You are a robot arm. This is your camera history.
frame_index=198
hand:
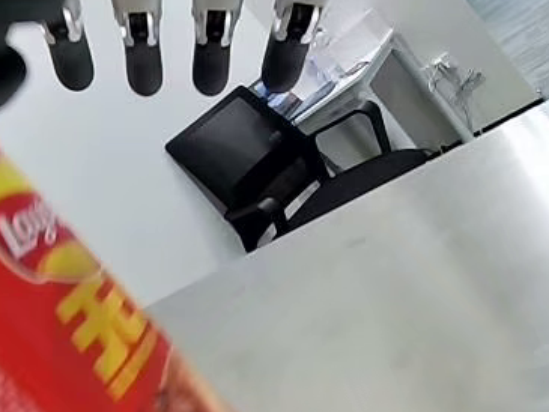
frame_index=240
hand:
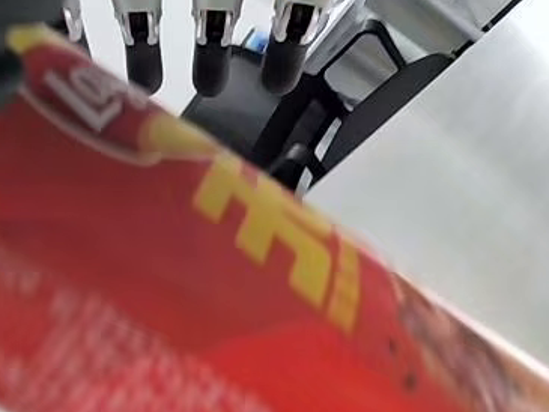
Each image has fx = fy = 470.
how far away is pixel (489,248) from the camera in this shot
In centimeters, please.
33.9

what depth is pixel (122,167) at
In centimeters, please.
8.0

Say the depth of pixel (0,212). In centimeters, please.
6.9

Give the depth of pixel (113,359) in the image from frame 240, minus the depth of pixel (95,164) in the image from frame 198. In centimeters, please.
-87.2

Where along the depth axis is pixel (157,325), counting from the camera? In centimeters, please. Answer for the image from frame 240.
7.5

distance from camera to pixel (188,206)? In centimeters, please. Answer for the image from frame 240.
8.3

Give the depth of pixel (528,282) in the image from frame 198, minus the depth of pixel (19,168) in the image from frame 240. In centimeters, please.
21.9

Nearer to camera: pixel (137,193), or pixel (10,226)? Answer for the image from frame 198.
pixel (10,226)

